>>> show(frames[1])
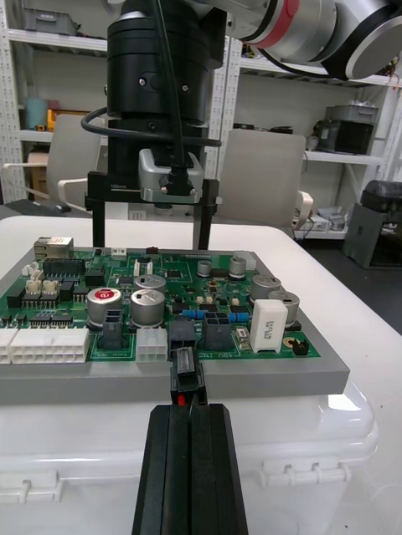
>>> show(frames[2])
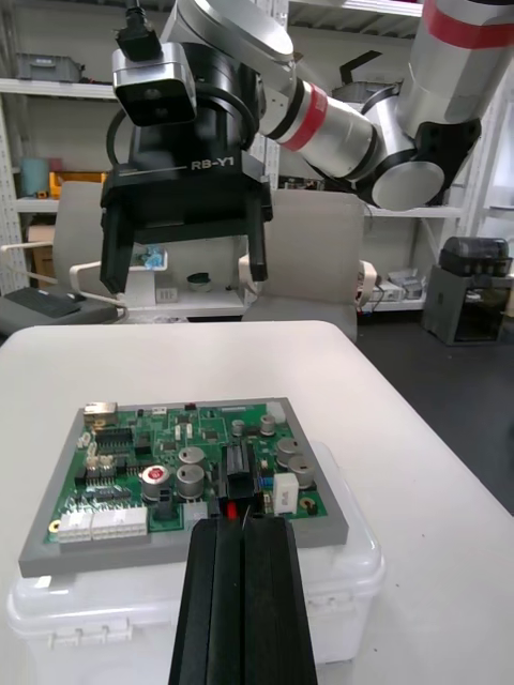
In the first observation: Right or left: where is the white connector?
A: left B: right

A

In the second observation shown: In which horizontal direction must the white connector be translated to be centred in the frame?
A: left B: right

B

